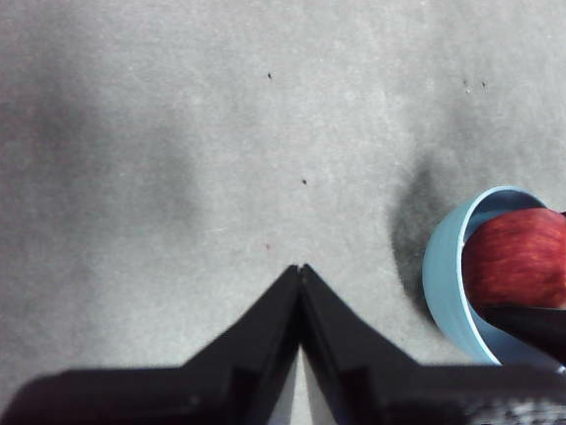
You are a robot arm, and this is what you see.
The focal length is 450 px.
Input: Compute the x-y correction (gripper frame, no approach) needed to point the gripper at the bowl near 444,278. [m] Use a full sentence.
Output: The in-plane displacement from the gripper axis to the bowl near 444,278 amounts to 0.086 m right and 0.070 m down.
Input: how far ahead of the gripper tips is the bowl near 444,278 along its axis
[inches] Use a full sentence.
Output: The gripper's remaining advance to be level with the bowl near 444,278 is 4.5 in.
